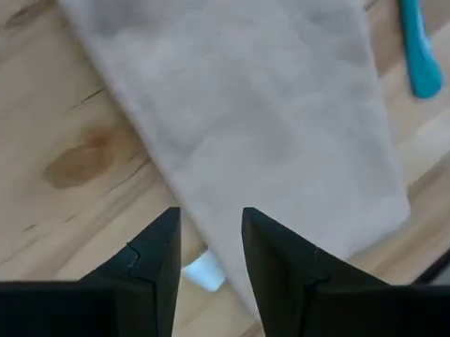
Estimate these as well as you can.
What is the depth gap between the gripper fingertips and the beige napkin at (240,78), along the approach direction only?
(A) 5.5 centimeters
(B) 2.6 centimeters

(A) 5.5 centimeters

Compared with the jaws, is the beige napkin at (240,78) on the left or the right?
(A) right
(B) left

(A) right

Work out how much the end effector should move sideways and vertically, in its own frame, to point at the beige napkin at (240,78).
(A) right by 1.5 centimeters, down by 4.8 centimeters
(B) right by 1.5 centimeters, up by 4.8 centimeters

(B) right by 1.5 centimeters, up by 4.8 centimeters

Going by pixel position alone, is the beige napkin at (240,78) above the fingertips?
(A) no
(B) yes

(B) yes

